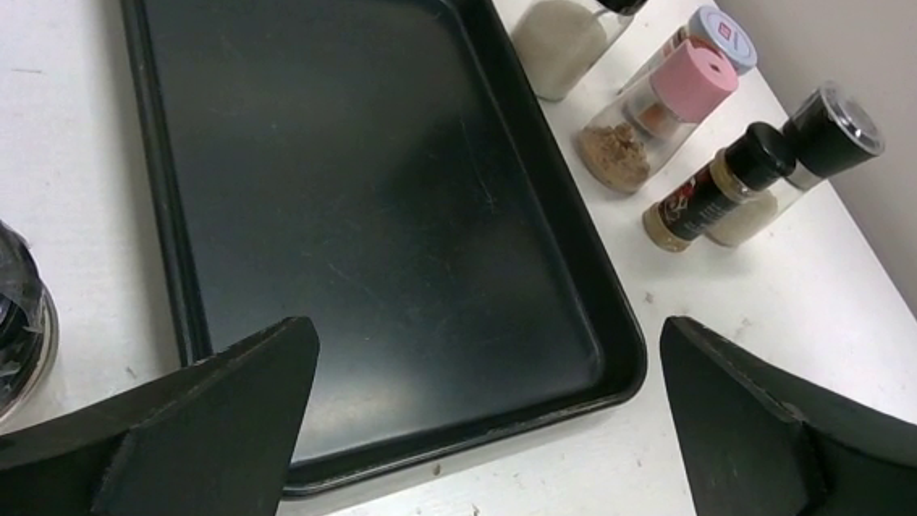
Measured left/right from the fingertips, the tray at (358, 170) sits 0.076 m to the left.
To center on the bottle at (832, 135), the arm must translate right.
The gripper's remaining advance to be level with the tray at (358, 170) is 0.176 m.
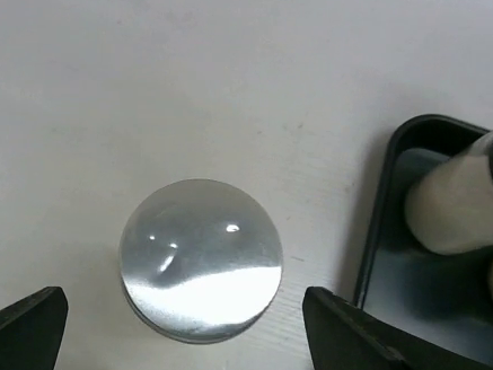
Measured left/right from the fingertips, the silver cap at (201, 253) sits 0.006 m to the right.
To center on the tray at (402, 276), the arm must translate right.
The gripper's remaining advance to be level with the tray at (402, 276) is 0.100 m.
